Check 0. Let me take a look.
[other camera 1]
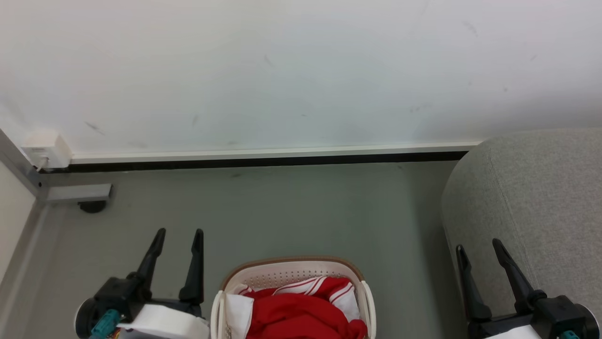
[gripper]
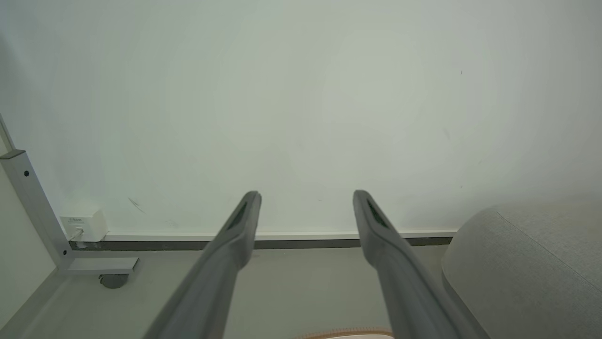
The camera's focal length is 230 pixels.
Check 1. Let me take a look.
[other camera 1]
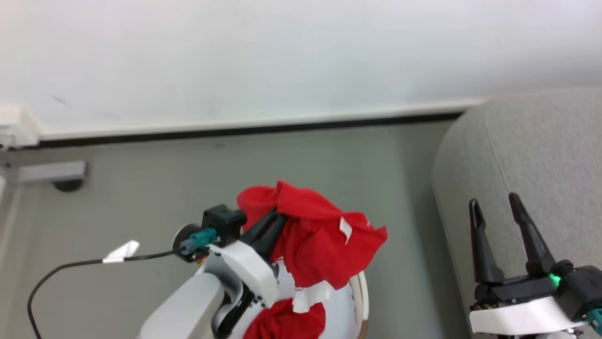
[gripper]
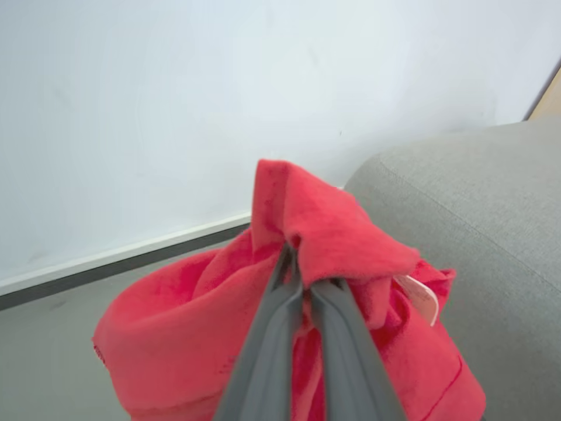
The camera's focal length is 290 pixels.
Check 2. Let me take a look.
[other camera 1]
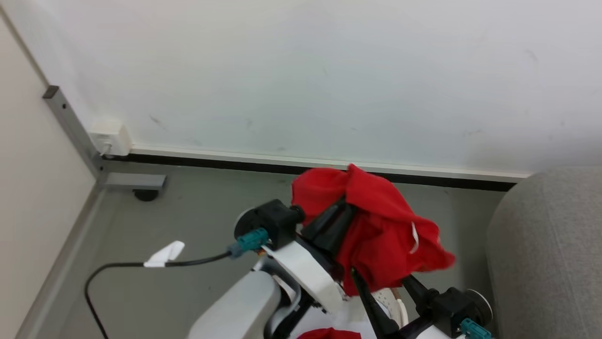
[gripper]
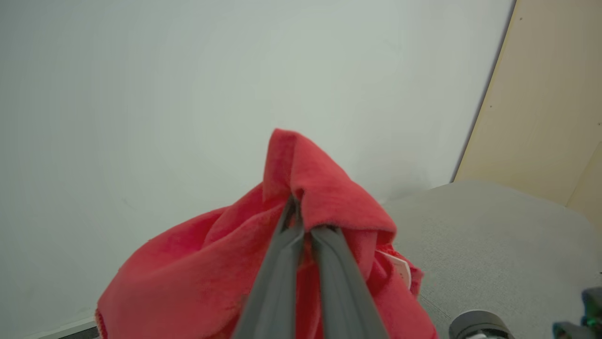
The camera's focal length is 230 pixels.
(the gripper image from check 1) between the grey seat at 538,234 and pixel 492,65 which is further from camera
Pixel 492,65

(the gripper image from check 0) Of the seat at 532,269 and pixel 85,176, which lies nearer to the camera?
The seat at 532,269

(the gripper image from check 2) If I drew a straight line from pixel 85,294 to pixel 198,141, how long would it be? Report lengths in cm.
Around 44.5 centimeters

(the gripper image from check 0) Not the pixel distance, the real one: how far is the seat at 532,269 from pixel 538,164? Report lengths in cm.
Around 56.7 centimeters

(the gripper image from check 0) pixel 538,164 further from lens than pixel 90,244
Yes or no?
Yes

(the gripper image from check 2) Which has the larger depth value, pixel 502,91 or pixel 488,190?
Pixel 502,91

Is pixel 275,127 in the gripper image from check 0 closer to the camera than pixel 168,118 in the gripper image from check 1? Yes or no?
No

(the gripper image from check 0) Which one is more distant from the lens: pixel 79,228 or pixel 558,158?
Pixel 558,158

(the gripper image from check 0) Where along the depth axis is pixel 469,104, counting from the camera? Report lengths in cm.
Around 63.1 centimeters

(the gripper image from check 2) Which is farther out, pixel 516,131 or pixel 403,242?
Pixel 516,131

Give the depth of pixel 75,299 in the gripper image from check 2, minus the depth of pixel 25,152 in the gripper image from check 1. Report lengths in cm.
7.1 centimeters

